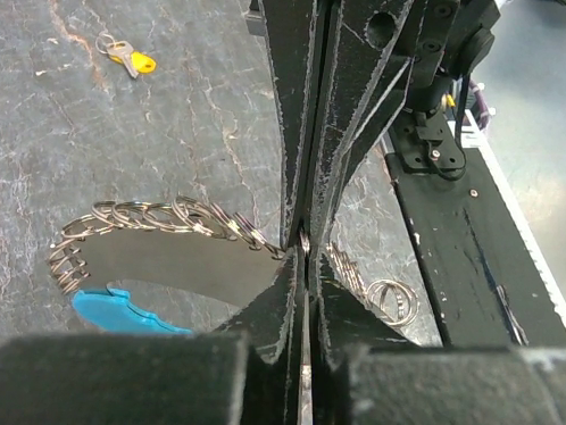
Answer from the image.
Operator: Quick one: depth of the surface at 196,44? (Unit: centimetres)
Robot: around 48.3 centimetres
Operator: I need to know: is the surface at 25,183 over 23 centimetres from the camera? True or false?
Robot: true
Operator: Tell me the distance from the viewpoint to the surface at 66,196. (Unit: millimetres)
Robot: around 359 millimetres
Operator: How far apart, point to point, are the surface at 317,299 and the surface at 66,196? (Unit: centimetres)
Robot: around 31.5 centimetres
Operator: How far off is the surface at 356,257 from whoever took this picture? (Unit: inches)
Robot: around 14.8 inches
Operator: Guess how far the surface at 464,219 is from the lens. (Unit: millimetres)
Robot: around 416 millimetres
